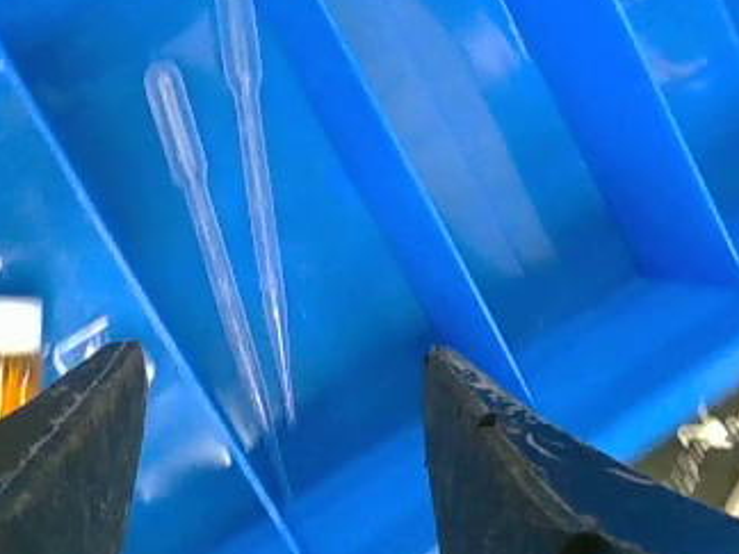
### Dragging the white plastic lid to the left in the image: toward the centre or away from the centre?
away from the centre

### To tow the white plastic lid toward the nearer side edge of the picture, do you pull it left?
yes

